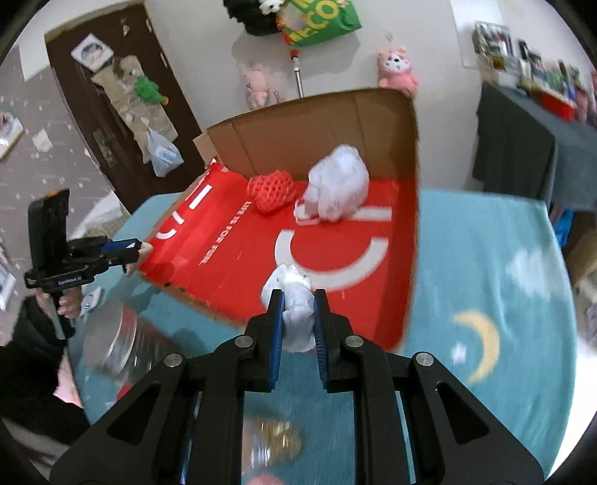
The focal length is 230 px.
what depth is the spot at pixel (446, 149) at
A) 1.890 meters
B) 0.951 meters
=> B
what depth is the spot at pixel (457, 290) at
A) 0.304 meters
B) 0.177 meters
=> B
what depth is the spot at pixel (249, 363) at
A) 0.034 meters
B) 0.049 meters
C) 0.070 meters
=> C
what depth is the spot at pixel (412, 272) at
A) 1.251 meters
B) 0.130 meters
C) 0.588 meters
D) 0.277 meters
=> B
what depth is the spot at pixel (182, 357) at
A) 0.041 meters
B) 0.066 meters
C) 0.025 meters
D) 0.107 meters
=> B
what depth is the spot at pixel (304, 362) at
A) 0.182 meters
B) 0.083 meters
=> A
